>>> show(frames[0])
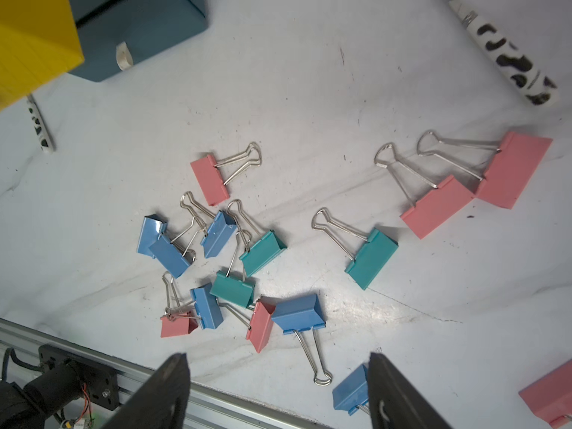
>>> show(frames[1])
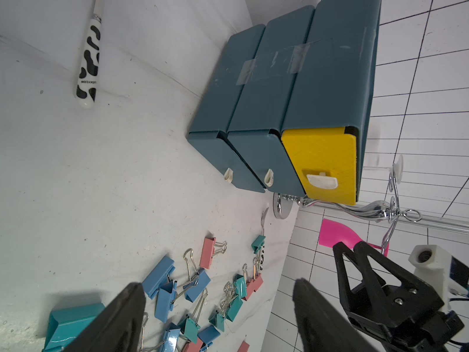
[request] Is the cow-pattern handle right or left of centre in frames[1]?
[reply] left
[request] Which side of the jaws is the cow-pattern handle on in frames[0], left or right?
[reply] right
